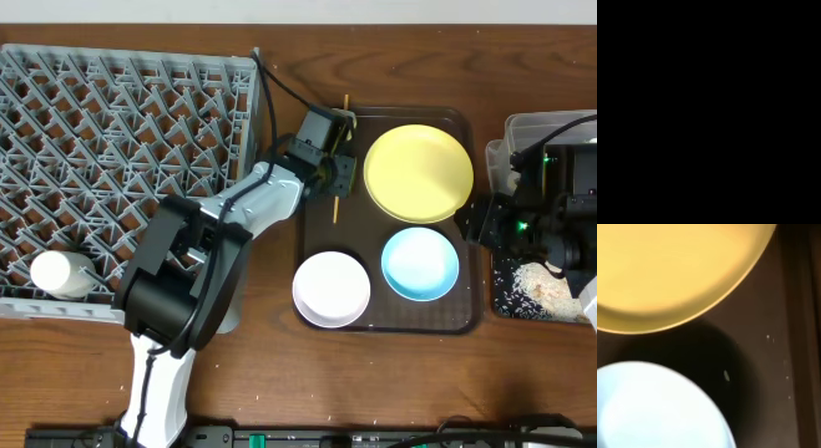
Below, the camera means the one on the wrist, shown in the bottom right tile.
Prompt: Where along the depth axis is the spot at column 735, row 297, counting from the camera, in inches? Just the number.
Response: 10.0

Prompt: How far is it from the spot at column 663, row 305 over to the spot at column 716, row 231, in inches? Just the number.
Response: 2.2

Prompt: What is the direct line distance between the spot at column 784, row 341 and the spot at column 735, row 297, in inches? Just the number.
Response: 1.6

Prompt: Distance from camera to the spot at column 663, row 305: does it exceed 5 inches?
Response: yes

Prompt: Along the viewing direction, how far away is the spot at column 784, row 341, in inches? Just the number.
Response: 9.7

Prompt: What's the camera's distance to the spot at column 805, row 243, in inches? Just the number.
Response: 9.7

